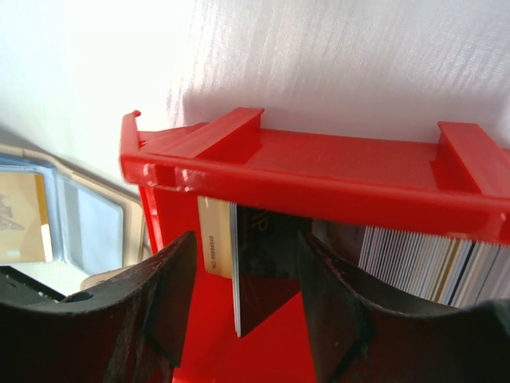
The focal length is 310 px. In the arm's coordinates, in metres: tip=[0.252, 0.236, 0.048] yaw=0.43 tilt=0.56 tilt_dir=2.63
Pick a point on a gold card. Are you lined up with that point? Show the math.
Gold card: pixel (25, 242)
Where the gripper would land: (247, 236)
Offset right in the image: about -0.195 m
Offset up in the image: about -0.060 m
Image right, in the arm's axes = (cos(yaw), sin(yaw)) = (cos(0.43), sin(0.43)) = (0.909, 0.417)
Image up, in the arm's axes = (-sin(yaw), cos(yaw)) = (-0.417, 0.909)
Move = offset right * image right + offset up * image up = -0.195 * (0.909, 0.417) + (-0.060) * (-0.417, 0.909) = (-0.152, -0.136) m
Goal = tip + move = (0.252, 0.236) + (-0.152, -0.136) = (0.100, 0.100) m
Length of the move = sqrt((-0.152)^2 + (-0.136)^2) = 0.204 m
Lined up (within 0.02 m)? 0.204 >= 0.02, so no
